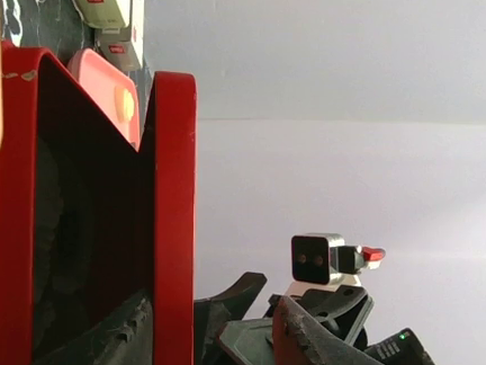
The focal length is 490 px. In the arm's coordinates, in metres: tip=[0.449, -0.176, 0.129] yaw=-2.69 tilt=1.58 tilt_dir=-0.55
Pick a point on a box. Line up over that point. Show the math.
Box: at (105, 2)
Going straight down, the gripper lands at: (187, 302)
Offset right in the picture ≈ -0.125 m
Offset up in the picture ≈ 0.264 m
Picture right, in the arm's axes = (cos(yaw), sin(yaw)) = (cos(-2.69), sin(-2.69)) = (-0.900, -0.436)
Picture up, in the arm's axes = (-sin(yaw), cos(yaw)) = (0.436, -0.900)
Move = offset right · picture right + offset up · picture up = -0.125 · (-0.900, -0.436) + 0.264 · (0.436, -0.900) = (0.228, -0.183) m
New position = tip + move = (0.449, -0.176) + (0.228, -0.183) = (0.677, -0.359) m
Length of the move = √(0.228² + (-0.183)²) = 0.292 m
Lined up before moving (within 0.02 m)? 0.292 ≥ 0.02, so no
